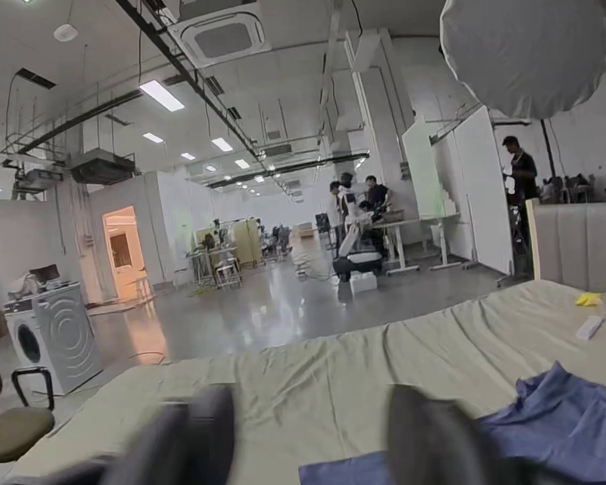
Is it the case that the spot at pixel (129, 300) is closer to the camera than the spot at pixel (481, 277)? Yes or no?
no
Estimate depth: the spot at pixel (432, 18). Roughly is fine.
500 centimeters
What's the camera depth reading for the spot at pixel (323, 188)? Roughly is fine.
755 centimeters
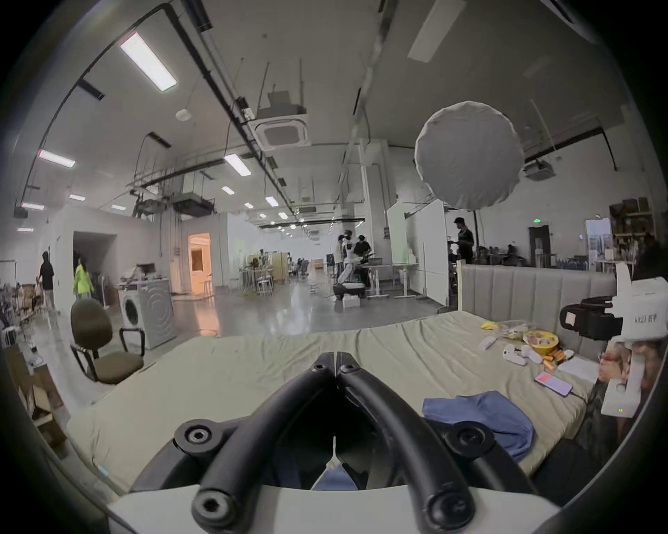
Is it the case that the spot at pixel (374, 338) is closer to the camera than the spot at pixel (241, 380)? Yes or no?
no
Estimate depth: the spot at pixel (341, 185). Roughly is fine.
763 centimeters
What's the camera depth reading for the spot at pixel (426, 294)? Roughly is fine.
360 centimeters
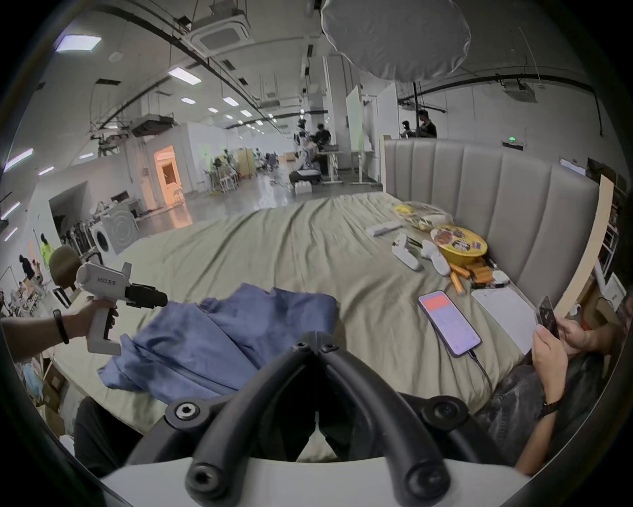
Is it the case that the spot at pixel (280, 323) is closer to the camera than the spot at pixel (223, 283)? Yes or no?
yes
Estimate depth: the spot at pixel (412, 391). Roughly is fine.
21 centimeters
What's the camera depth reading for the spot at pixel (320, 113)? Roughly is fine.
580 centimeters
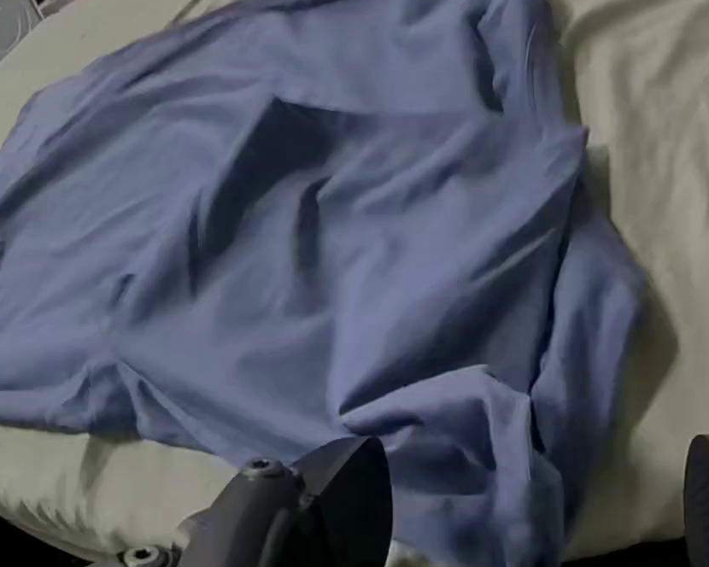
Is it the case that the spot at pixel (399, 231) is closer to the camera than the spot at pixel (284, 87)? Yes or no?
yes
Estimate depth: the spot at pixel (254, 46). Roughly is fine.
39 centimeters
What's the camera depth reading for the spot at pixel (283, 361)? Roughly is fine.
20 centimeters
